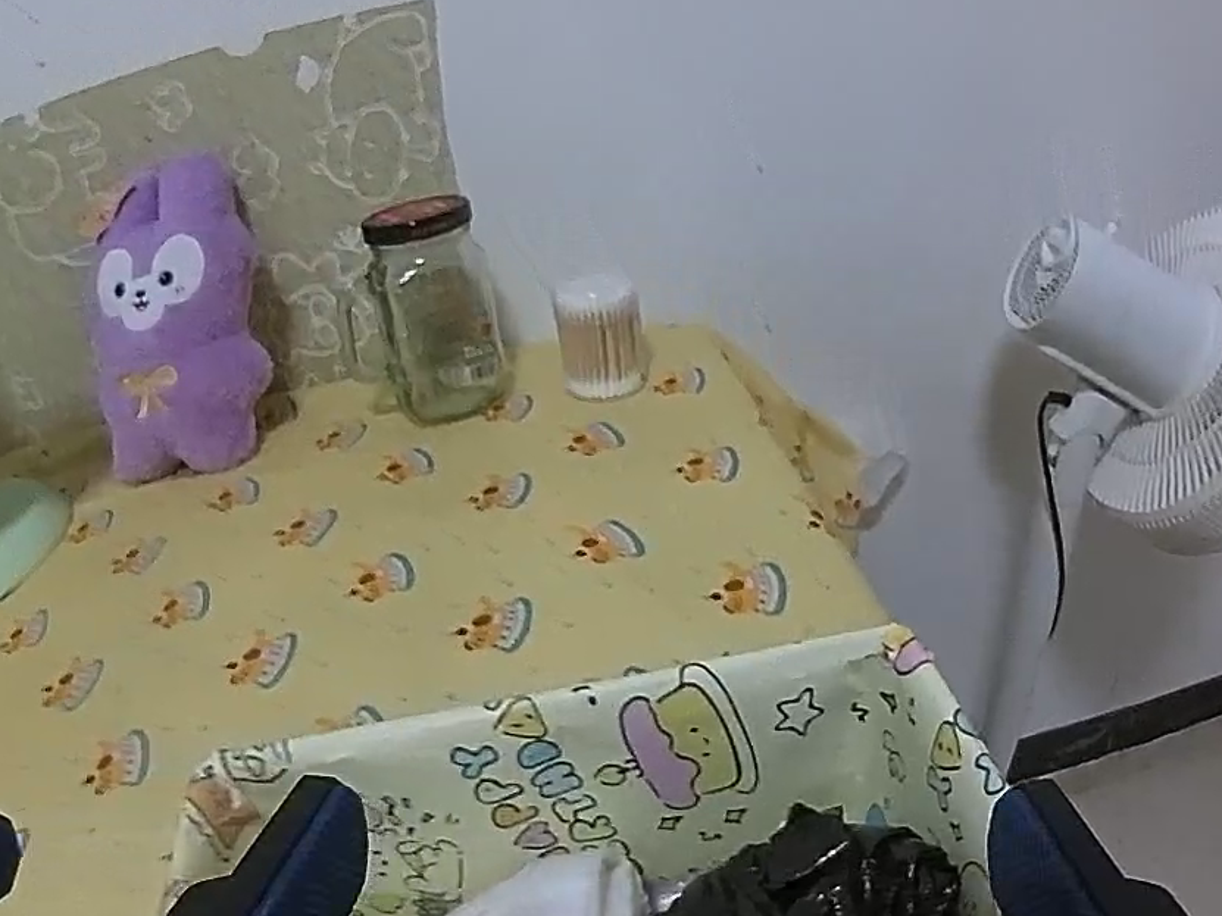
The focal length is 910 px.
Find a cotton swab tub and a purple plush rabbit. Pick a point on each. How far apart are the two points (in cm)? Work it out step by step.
Cotton swab tub: pixel (603, 335), depth ≈ 58.0 cm
Purple plush rabbit: pixel (177, 343), depth ≈ 53.1 cm
Gap in the image plane ≈ 28.6 cm
Depth gap = 58.0 - 53.1 = 4.9 cm
Total distance = √(gap in the image plane² + depth gap²) = √(28.6² + 4.9²) = 29.0 cm
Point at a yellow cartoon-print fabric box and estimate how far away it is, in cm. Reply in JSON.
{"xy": [684, 732], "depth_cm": 23.4}
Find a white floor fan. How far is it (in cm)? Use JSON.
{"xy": [1199, 380], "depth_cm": 58.2}
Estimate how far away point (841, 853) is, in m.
0.198
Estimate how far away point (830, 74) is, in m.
0.618
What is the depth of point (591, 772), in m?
0.235
